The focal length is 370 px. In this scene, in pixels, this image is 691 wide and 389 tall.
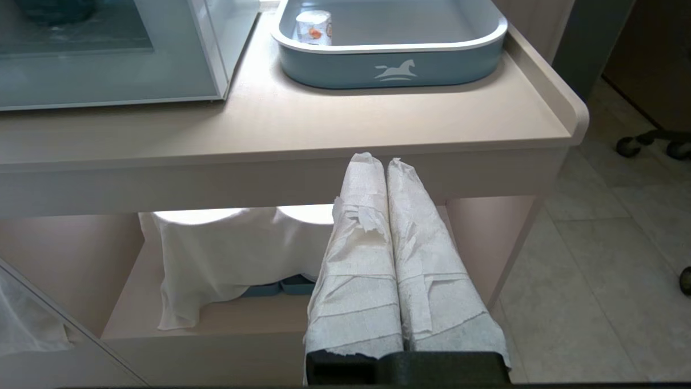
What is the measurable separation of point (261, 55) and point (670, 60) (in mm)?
1955

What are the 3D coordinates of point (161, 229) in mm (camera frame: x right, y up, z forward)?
(-344, -66, 700)

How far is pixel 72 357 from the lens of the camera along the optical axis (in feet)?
2.737

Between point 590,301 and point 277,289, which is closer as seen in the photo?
point 277,289

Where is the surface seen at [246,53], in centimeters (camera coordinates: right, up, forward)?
(-15.9, 22.6, 59.8)

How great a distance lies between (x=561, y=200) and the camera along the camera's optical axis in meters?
1.492

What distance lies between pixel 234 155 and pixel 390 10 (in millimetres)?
468

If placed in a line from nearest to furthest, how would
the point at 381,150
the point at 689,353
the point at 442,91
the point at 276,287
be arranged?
the point at 381,150, the point at 442,91, the point at 276,287, the point at 689,353

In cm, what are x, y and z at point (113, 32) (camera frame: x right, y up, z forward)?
(-26.4, 18.4, 42.5)

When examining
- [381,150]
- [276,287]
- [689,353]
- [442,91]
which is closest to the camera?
[381,150]

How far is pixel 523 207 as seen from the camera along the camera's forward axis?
0.539m

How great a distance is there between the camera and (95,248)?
2.586 ft

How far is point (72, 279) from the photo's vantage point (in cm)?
72.4

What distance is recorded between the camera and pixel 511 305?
1.196 meters

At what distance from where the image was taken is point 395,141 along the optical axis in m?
0.425

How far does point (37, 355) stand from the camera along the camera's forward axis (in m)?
0.819

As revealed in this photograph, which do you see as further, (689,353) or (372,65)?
(689,353)

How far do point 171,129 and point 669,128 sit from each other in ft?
7.062

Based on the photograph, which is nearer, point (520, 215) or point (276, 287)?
point (520, 215)

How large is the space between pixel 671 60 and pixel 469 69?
178.5 cm

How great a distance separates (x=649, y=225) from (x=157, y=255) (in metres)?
1.699

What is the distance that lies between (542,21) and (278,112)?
0.874 metres

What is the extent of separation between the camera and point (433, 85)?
0.508 metres
